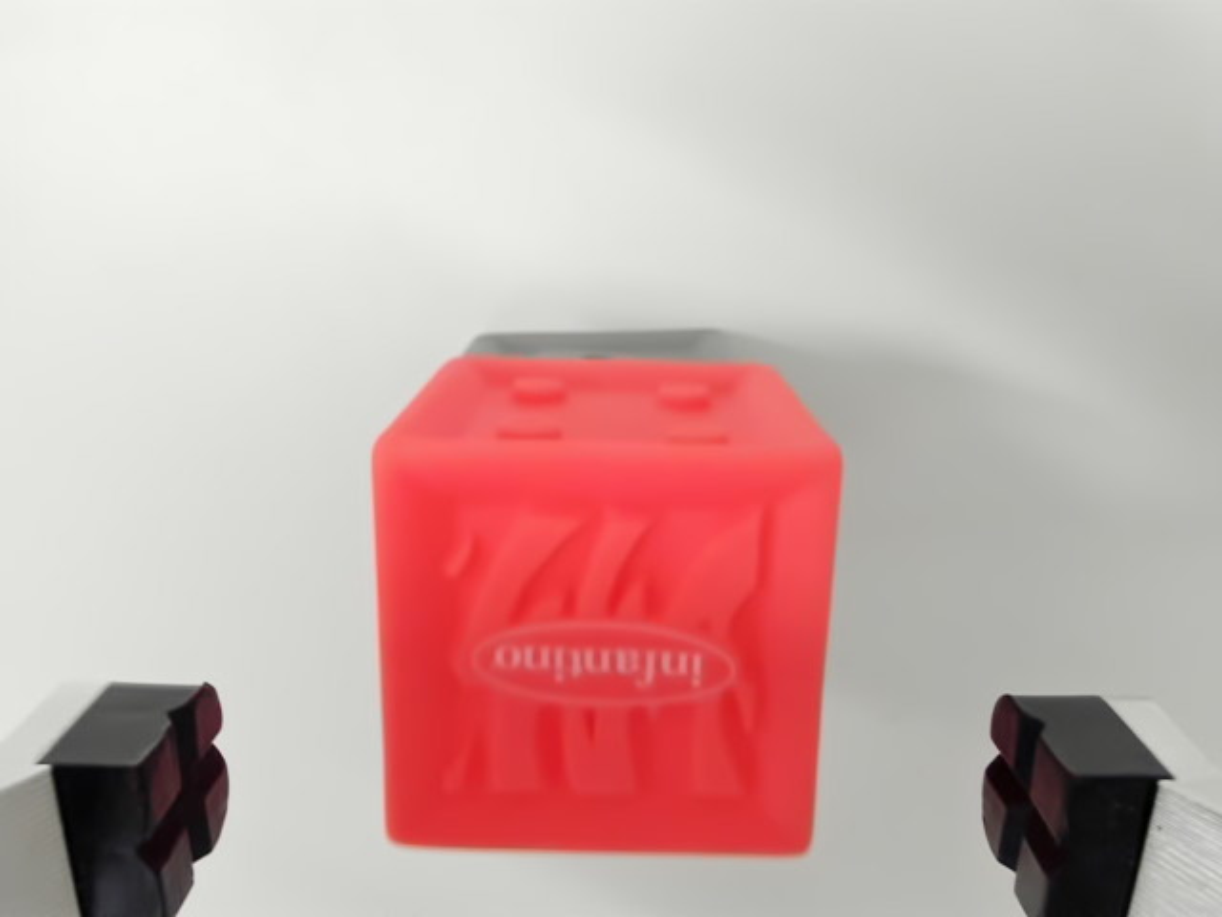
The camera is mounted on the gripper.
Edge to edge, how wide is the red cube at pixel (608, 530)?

54 millimetres

